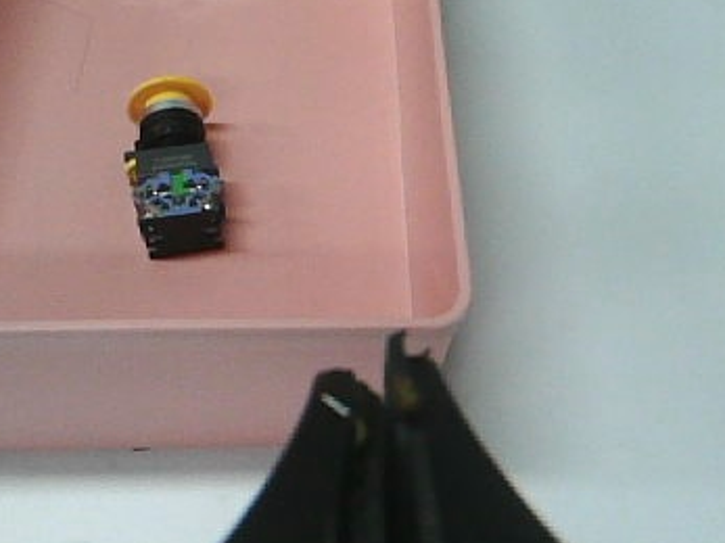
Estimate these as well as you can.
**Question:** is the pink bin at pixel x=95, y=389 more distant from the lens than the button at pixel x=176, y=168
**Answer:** no

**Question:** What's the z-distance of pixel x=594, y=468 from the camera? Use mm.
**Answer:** about 407 millimeters

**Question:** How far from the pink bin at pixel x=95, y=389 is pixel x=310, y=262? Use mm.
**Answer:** about 129 millimeters

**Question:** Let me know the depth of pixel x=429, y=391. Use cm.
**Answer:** about 10.5 centimeters

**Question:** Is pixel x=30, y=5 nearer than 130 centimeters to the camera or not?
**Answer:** yes

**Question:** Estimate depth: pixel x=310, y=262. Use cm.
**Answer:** about 45.4 centimeters

